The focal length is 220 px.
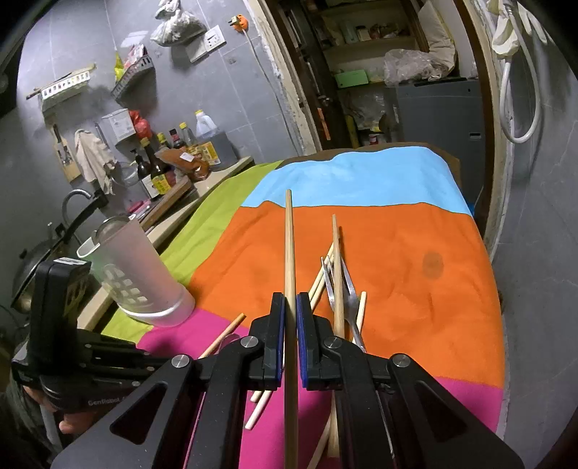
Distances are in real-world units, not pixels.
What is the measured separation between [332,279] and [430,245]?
10.6 centimetres

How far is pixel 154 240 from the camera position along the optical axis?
1.524 feet

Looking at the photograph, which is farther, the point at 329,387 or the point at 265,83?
the point at 265,83

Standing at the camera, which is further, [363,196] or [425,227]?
[363,196]

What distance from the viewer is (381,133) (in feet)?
4.905

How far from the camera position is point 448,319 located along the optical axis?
0.130 metres

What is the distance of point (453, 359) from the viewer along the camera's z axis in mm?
105

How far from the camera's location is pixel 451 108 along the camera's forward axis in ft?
2.166

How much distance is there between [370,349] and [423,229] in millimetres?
140

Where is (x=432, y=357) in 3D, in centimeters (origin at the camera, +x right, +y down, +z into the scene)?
(10.2, 8.1, 11.4)

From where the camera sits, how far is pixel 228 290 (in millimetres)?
246

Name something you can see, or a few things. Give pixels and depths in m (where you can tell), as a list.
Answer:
- holder (137, 274): 0.195 m
- sink tap (65, 204)

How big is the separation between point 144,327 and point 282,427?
0.224m

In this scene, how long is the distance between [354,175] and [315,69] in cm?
122.5

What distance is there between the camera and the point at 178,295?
0.235 m

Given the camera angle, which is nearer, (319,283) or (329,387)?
(329,387)

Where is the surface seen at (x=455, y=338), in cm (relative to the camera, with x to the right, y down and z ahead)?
(12.3, 7.1, 11.5)

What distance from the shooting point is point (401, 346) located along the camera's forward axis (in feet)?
0.433
